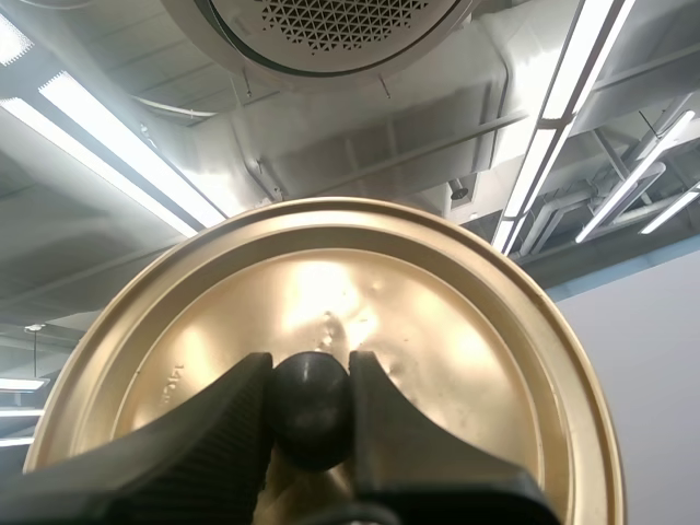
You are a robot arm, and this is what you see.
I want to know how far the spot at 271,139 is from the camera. That's 1.94 metres.
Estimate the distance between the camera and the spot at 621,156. I'd say 3.37 metres.
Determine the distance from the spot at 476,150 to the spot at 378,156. Just about 0.54 metres.
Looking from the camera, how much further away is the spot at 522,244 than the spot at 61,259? by 2.02 metres
